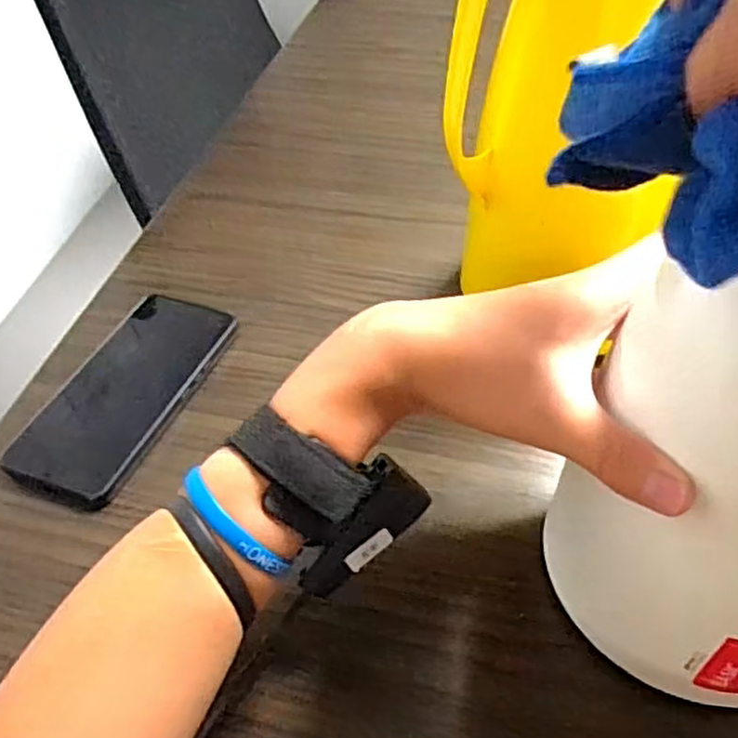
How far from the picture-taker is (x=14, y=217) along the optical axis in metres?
1.612

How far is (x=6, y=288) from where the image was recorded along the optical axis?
1639mm

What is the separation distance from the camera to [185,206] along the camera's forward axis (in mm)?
616

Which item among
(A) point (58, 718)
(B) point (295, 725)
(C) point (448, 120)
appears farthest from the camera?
(C) point (448, 120)

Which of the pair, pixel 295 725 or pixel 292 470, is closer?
pixel 292 470

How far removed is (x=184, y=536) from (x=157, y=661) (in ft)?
0.150

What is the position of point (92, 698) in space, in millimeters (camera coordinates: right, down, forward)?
(-96, 114, 242)

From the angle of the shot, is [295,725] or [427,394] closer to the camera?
[427,394]

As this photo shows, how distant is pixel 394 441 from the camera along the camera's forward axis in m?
0.436

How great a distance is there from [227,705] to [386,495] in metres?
0.121

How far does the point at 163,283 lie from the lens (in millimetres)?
534

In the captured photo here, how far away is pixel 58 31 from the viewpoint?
23.79 inches

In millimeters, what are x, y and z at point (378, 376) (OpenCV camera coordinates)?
(4, 3, 288)

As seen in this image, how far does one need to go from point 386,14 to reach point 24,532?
27.29 inches

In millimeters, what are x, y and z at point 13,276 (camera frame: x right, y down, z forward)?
(-811, -209, 1646)

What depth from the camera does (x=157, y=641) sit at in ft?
0.830

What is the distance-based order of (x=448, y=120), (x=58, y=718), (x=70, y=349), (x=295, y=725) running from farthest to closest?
(x=70, y=349), (x=448, y=120), (x=295, y=725), (x=58, y=718)

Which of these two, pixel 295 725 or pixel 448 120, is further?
pixel 448 120

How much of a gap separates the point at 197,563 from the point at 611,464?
0.520 ft

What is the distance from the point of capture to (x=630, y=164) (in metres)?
0.182

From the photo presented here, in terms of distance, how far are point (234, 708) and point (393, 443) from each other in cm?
17.6

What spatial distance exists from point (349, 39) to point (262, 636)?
0.695 m

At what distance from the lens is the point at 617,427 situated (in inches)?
10.06
